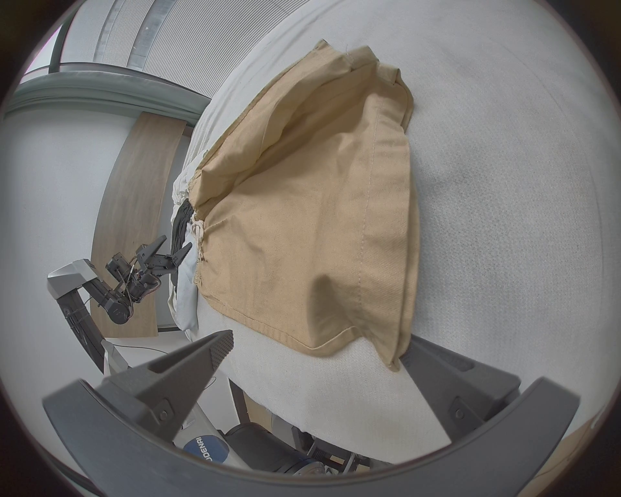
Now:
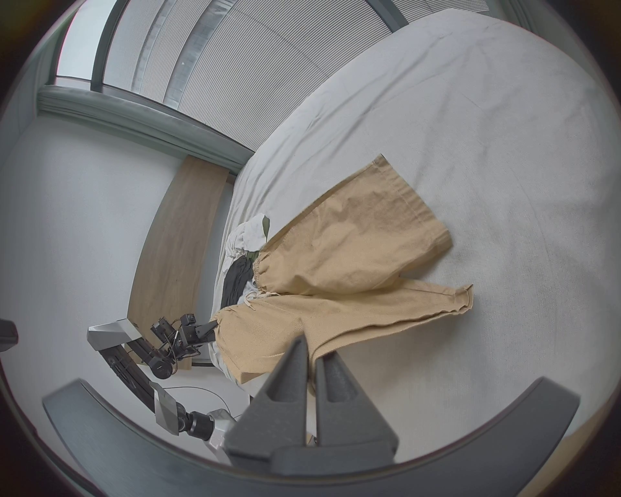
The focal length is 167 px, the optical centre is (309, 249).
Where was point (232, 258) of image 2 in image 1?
[178, 205]
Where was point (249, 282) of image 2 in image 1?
[189, 223]
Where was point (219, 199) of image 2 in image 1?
[176, 153]
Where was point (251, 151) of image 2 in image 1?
[209, 99]
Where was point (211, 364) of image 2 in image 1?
[178, 328]
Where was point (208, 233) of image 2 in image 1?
[164, 189]
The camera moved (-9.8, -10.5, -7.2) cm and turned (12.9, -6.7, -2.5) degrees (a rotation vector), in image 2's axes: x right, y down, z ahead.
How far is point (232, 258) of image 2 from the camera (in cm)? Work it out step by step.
Same point in image 1: (178, 205)
Lens distortion: too large to triangulate
Depth by eye: about 69.8 cm
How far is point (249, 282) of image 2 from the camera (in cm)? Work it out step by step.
Same point in image 1: (189, 223)
Lens distortion: too large to triangulate
Depth by eye: about 55.1 cm
